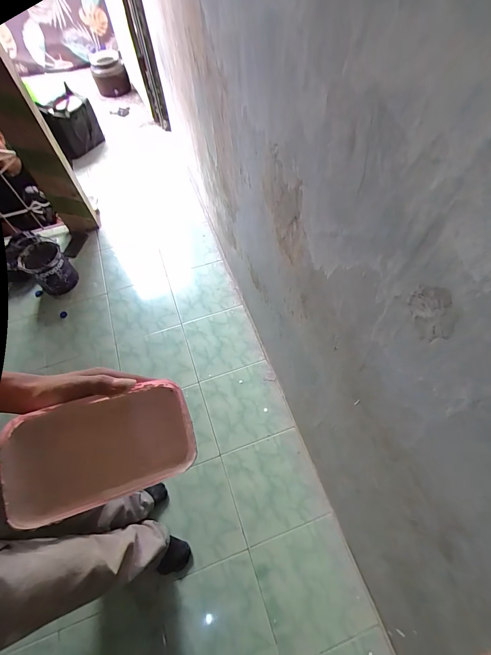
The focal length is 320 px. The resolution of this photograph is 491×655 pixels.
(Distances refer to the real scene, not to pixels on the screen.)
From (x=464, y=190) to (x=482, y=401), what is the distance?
206 mm

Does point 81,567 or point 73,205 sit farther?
point 73,205

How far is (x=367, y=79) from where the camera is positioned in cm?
34.3

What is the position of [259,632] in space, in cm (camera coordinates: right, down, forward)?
(4.0, 87.7, 90.6)

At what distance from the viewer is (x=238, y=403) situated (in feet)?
4.074

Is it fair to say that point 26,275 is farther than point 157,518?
Yes

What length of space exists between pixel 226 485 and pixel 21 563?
2.234 feet

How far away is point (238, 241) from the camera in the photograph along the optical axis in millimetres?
1204

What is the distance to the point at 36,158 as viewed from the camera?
1.327 m

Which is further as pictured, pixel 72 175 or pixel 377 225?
pixel 72 175

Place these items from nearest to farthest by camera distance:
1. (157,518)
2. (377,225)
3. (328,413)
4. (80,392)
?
1. (80,392)
2. (377,225)
3. (328,413)
4. (157,518)

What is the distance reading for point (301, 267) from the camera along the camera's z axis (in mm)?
695

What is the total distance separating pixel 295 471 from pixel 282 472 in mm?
46

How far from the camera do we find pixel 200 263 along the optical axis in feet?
5.247

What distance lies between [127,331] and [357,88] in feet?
4.225

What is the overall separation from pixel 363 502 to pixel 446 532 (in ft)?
1.082

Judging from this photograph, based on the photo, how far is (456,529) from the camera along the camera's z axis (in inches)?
16.83

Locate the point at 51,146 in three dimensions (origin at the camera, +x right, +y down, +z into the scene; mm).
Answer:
(-812, -759, 1318)

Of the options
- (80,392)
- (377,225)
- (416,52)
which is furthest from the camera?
(377,225)

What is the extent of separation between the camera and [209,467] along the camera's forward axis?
113.1 cm

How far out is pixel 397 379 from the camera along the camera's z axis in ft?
1.509

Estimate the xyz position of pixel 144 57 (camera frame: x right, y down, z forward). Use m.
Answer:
(-0.586, -1.568, 1.831)
